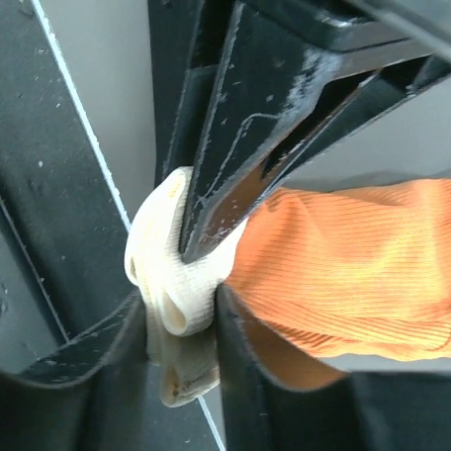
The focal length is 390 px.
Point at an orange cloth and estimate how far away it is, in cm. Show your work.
Location: (395, 272)
Edges: (368, 188), (368, 354)
Size in the image = 354 - 188 = 166 px
Physical size: about 7.0 cm
Distance from the camera = focal length * physical size / size in the image = 390 * 7.0 / 166 = 16.4 cm
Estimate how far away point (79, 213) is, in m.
0.150
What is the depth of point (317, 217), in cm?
15.5
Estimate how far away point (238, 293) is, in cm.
14.9
